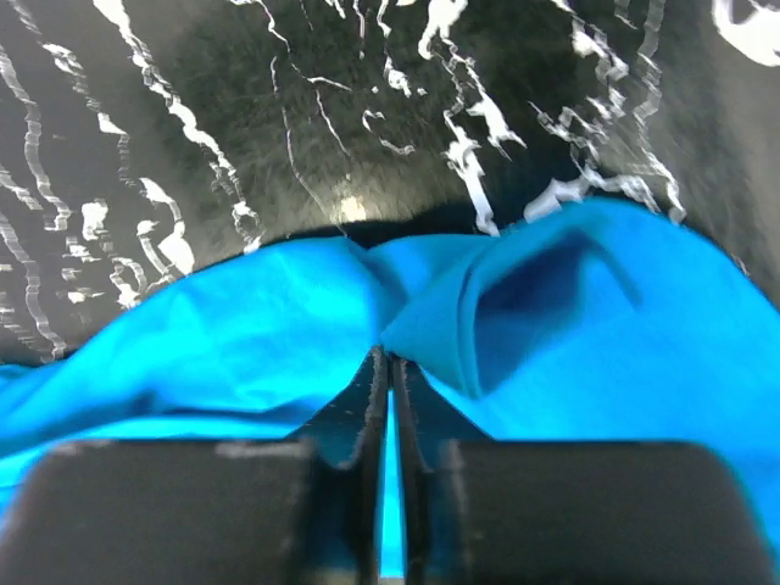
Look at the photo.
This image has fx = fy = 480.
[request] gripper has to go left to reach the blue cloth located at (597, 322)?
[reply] no
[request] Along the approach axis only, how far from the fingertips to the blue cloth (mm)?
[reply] The blue cloth: 31 mm.
